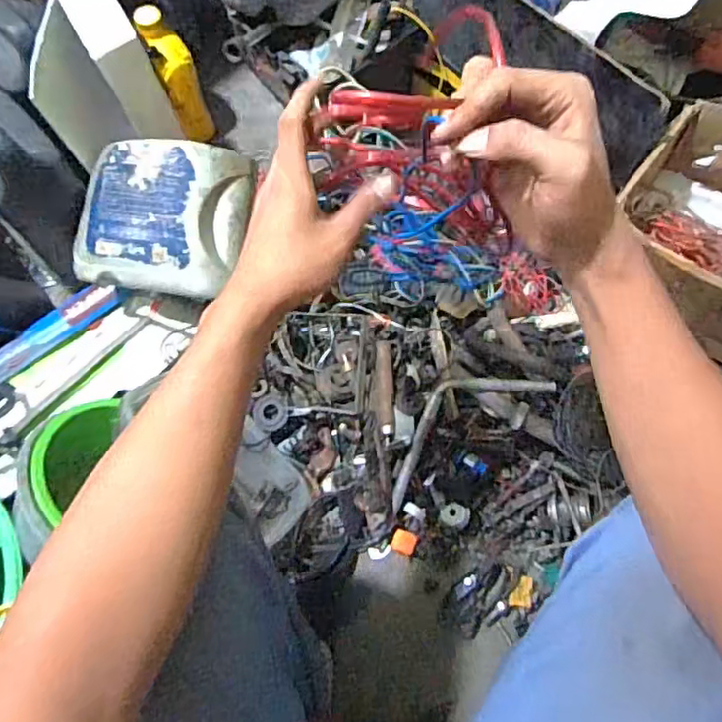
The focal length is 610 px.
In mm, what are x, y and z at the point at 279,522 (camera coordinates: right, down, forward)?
(-104, 208, 806)

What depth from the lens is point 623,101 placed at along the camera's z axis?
0.711 meters

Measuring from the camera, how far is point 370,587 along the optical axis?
81.3cm

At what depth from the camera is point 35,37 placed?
728 millimetres

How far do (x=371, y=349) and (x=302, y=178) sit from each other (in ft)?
1.306

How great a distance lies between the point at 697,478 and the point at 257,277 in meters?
0.294

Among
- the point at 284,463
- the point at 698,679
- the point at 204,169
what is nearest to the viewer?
the point at 698,679

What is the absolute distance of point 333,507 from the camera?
2.704ft

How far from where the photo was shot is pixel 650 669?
39.7 centimetres

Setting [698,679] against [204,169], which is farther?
[204,169]

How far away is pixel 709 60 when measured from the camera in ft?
2.600

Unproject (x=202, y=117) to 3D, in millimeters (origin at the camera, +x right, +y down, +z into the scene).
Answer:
(-263, -406, 1015)

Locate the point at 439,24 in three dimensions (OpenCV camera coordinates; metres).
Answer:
(0.111, -0.478, 0.849)

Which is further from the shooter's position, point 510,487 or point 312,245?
point 510,487

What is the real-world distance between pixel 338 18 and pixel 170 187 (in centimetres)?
40.0

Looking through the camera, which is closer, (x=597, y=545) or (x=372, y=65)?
(x=597, y=545)

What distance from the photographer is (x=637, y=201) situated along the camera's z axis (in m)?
0.847

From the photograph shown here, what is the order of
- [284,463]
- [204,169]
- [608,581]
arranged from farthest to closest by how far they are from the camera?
[284,463] > [204,169] > [608,581]

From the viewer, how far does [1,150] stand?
27.24 inches

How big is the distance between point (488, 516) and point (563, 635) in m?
0.359

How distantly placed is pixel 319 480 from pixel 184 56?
662 millimetres

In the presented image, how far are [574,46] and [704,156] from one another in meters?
0.233

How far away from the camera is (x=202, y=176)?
0.763 metres
